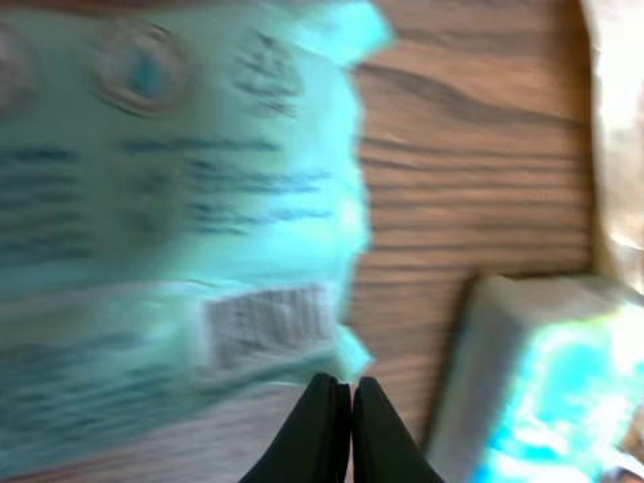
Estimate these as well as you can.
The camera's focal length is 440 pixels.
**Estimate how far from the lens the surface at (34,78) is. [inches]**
Around 3.0 in.

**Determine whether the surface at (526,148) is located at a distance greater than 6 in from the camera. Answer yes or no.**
No.

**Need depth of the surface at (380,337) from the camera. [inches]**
It's 4.7 in away.

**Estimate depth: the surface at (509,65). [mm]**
I'd say 102 mm.

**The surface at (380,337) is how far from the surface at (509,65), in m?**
roughly 0.076 m

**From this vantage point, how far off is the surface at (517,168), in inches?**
4.5 in from the camera.

